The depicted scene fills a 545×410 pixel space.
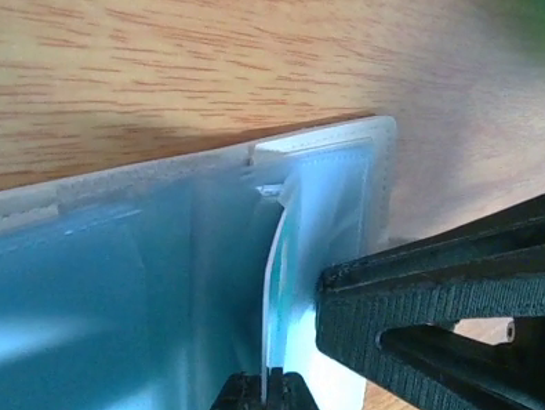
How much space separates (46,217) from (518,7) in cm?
19.2

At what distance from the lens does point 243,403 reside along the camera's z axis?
0.080 metres

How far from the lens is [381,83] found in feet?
0.484

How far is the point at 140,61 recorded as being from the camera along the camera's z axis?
0.089m

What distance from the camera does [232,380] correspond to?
0.289 feet

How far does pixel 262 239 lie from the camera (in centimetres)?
12.3

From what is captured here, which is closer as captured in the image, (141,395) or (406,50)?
(141,395)

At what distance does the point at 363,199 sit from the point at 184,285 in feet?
0.215

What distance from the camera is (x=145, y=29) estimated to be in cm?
8.8

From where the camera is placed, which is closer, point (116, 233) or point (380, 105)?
point (116, 233)

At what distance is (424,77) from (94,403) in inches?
5.04

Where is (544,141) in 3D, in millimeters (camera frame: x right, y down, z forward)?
(142, -33, 285)

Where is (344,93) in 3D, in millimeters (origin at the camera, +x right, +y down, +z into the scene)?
(18, -28, 136)

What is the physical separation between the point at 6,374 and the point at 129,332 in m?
0.023

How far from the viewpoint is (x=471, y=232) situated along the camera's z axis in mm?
141

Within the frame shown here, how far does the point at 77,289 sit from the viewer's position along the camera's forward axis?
0.293 feet

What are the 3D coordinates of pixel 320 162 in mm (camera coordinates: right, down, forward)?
(12, -10, 134)

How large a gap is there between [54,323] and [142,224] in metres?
0.022

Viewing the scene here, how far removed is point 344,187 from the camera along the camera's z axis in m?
0.144

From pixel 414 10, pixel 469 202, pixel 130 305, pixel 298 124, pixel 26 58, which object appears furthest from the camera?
pixel 469 202

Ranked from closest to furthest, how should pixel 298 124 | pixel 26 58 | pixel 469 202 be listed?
pixel 26 58
pixel 298 124
pixel 469 202

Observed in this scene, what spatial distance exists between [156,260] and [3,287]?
2.8cm

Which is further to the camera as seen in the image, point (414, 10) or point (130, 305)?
point (414, 10)
